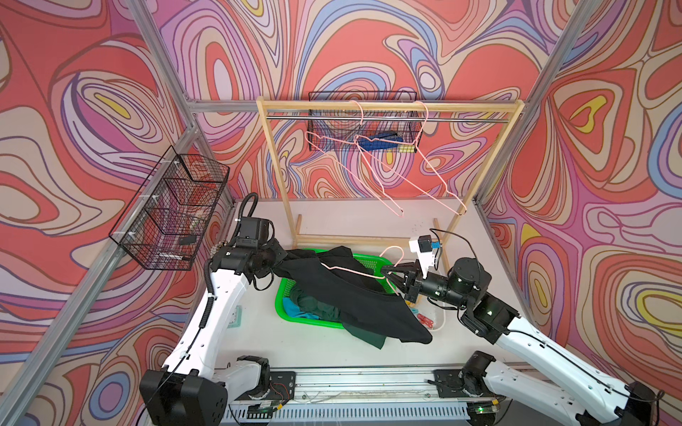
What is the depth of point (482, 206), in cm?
126.5
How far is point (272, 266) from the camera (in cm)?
68.6
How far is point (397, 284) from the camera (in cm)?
62.9
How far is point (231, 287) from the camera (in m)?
0.478
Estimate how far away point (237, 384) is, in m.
0.543
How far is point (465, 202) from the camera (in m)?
0.836
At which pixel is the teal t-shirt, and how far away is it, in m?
(293, 310), 0.800 m
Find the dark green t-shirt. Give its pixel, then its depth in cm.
(305, 304), 77.9 cm
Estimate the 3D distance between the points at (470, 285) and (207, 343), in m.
0.480
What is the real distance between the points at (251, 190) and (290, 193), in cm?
18.4
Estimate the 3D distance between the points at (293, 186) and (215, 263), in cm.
75.0
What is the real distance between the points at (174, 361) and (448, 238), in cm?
90.0
